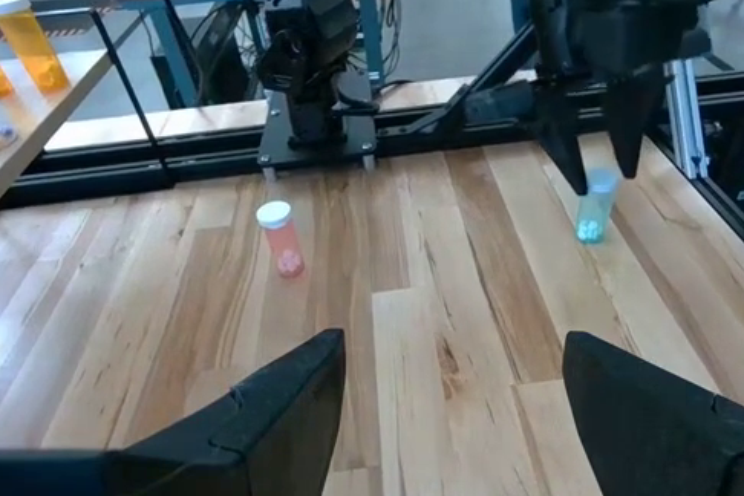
Prompt: Which side would I find the pink medicine bottle at column 274, row 221 on relative to my fingers, left or right?
Response: left

Prompt: What's the planar correction from the current tool axis to the orange bottle at column 16, row 22? (Unit: inches) Leave out the unit. Positive means right and up.
Response: -11, 4

Prompt: How far should I advance the hand so its fingertips are level with the pink medicine bottle at column 274, row 221? (Unit: inches) Leave out the unit.
Response: 11

Prompt: how far till the fingertips are even with the orange bottle at column 16, row 22
(Unit: inches) Leave out the unit.
Response: 11

